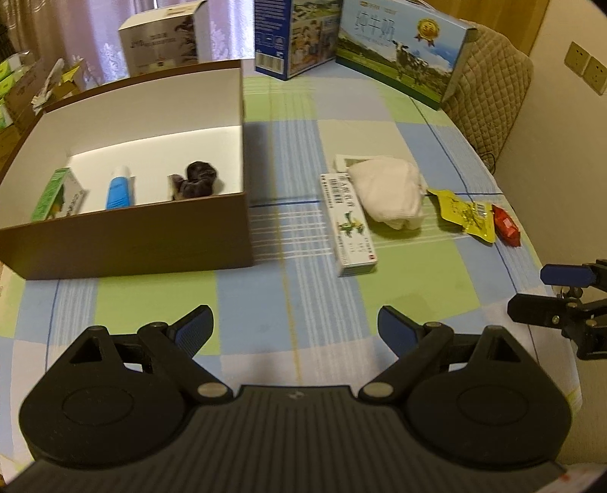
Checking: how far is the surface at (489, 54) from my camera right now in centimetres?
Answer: Approximately 52.4 cm.
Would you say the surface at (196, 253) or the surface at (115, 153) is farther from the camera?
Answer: The surface at (115, 153).
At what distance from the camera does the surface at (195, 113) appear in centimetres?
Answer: Approximately 38.0 cm.
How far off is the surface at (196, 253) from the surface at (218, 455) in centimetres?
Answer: Approximately 23.5 cm.
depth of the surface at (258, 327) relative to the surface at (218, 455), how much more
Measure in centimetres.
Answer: Approximately 22.3 cm.
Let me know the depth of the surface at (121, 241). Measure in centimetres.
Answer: Approximately 21.9 cm.
